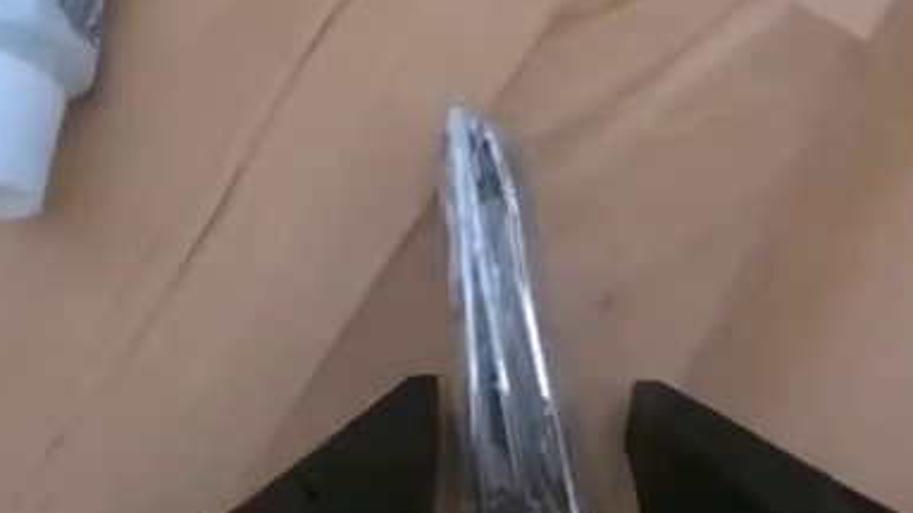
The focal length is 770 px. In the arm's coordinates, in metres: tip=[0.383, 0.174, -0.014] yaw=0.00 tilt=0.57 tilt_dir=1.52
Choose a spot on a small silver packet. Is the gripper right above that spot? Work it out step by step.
Small silver packet: at (497, 323)
Spot straight below the gripper: (551, 406)
Gap right in the picture ≈ -0.009 m
Gap up in the picture ≈ 0.010 m
Picture right, in the arm's axes = (cos(yaw), sin(yaw)) = (cos(0.00), sin(0.00)) = (1.000, 0.000)
Picture up, in the arm's axes = (-sin(yaw), cos(yaw)) = (0.000, 1.000)
Move = gap right · picture right + gap up · picture up = -0.009 · (1.000, 0.000) + 0.010 · (0.000, 1.000) = (-0.009, 0.010) m
Target = tip + move = (0.383, 0.174) + (-0.009, 0.010) = (0.374, 0.184) m
Distance to move = √((-0.009)² + 0.010²) = 0.013 m
Lined up (within 0.02 m)? 0.013 < 0.02, so yes
